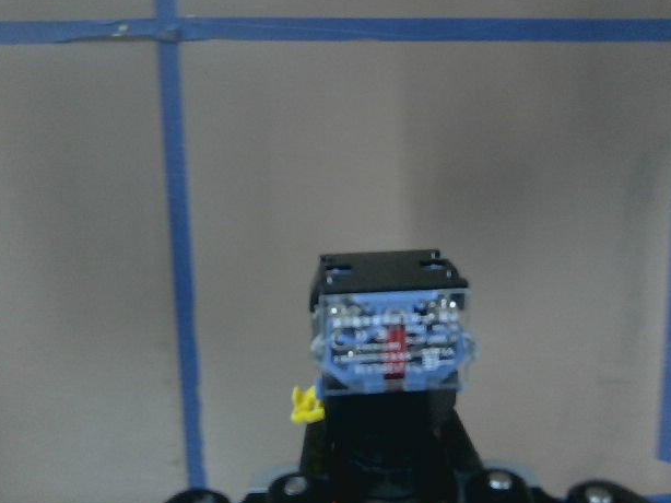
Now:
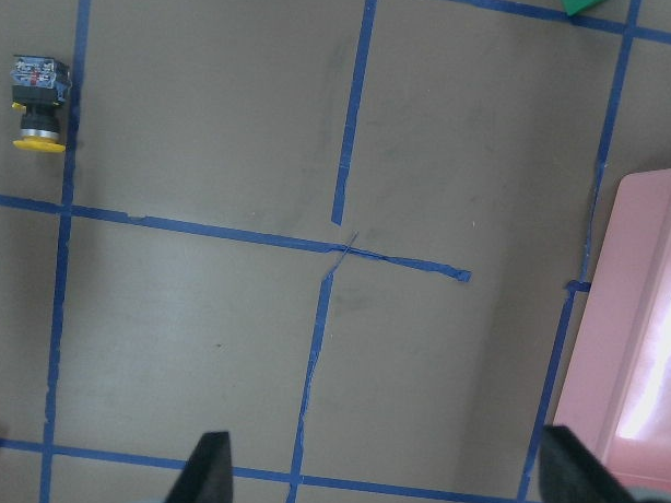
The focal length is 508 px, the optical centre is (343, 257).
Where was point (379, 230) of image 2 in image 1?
out of view
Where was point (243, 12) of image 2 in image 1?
[467, 132]
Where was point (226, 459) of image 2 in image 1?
on the gripper
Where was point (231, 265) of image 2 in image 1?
out of view
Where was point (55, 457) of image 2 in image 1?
out of view
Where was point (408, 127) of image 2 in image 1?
out of view
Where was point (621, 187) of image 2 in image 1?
out of view
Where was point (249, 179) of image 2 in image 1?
[504, 413]
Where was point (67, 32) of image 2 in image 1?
[158, 220]
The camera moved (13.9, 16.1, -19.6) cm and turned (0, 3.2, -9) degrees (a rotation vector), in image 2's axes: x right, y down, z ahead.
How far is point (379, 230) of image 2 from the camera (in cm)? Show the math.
In image 1: out of view, so can't triangulate
Depth ~ 47.1 cm
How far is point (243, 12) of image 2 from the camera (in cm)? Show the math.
In image 1: (467, 132)
Lens distortion: small
Corrected for the turn = (467, 132) rotated by (0, -3.2, 9) degrees = (455, 152)
Parallax in x = 455 - 243 = 212 px
Pixels from centre = 455 - 343 = 112 px
Depth = (focal length * move right - pixels from centre * move ahead) / parallax = (508 * 13.9 - 112 * (-19.6)) / 212 = (7061.2 - (-2195.2)) / 212 = 9256.4 / 212 = 43.7 cm
